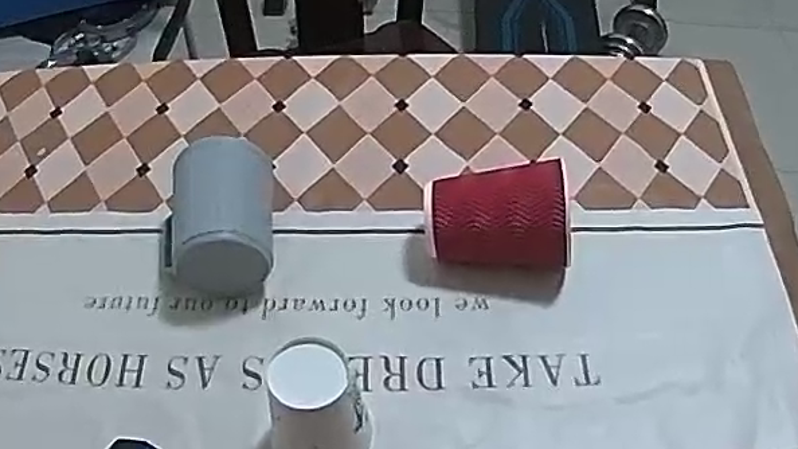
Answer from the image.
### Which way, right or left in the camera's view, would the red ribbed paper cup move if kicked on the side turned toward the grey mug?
right

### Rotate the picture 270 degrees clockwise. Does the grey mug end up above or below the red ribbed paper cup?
below

